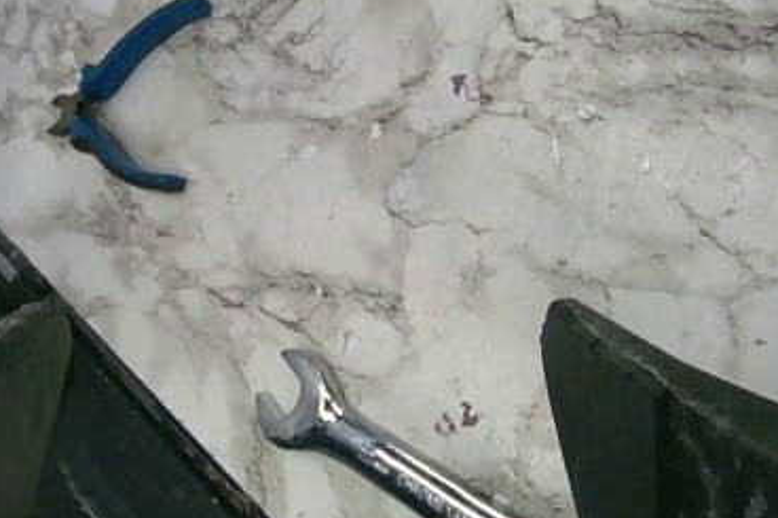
- the marble at (x=620, y=17) offset left or right of the jaws (millimetres): right by 112
- jaw tips to the marble at (x=620, y=17) forward along the approach axis (millimetres): 169
